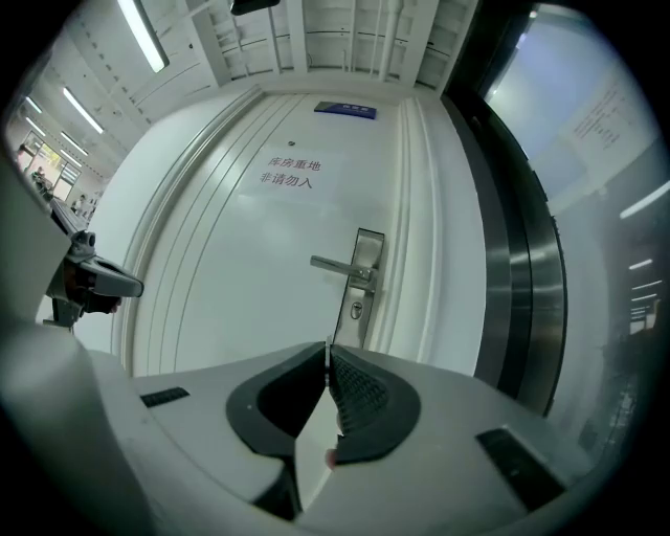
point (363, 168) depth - 47 cm.
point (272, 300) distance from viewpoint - 36 cm.
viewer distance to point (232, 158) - 49 cm.
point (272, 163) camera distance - 47 cm.
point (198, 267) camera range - 38 cm.
